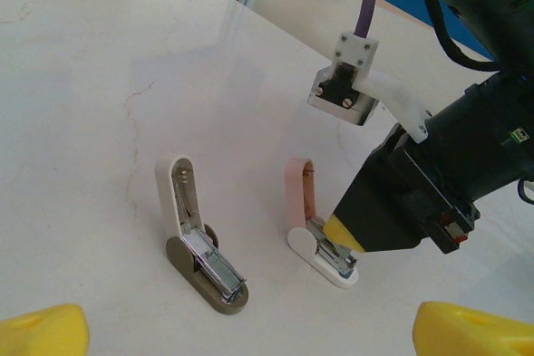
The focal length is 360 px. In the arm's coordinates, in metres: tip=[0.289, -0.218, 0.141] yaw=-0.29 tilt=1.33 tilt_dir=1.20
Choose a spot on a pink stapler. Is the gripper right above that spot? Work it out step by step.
Pink stapler: at (331, 259)
Spot straight below the gripper: below the image
Error right in the image ≈ 0.110 m
Error up in the image ≈ 0.134 m
Image right, in the arm's axes = (cos(yaw), sin(yaw)) = (cos(-0.29), sin(-0.29)) = (0.958, -0.286)
Image up, in the arm's axes = (-sin(yaw), cos(yaw)) = (0.286, 0.958)
Move = error right * image right + error up * image up = 0.110 * (0.958, -0.286) + 0.134 * (0.286, 0.958) = (0.144, 0.097) m
Target = tip + move = (0.289, -0.218) + (0.144, 0.097) = (0.433, -0.121) m
Length of the move = sqrt(0.144^2 + 0.097^2) = 0.174 m
Lined up (within 0.02 m)? 0.174 >= 0.02, so no
